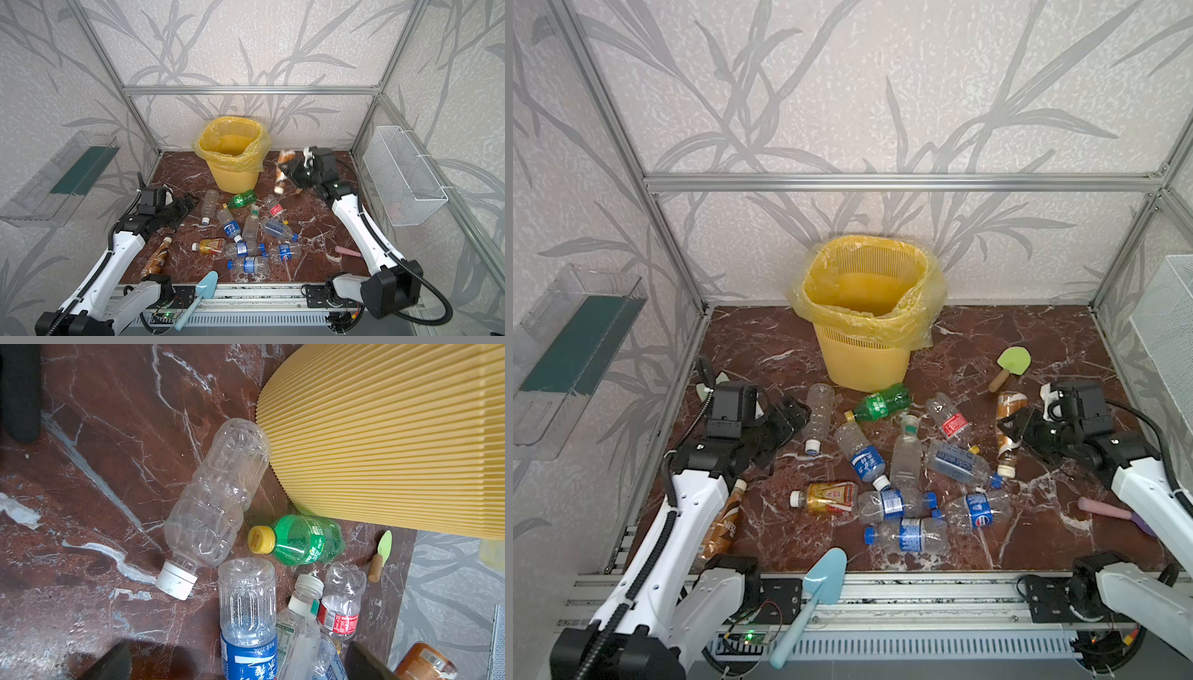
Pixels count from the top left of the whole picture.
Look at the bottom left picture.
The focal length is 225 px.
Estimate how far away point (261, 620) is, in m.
0.23
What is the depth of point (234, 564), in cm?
24.7
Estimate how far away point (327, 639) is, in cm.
34.7
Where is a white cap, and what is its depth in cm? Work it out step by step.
Location: (176, 581)
Edge pixels: (160, 573), (191, 588)
Apparent size = sqrt((191 - 160)^2 + (588 - 573)^2) = 34 px
Actual size ≈ 2.9 cm
Depth = focal length * actual size / apparent size = 225 * 2.9 / 34 = 19.2 cm
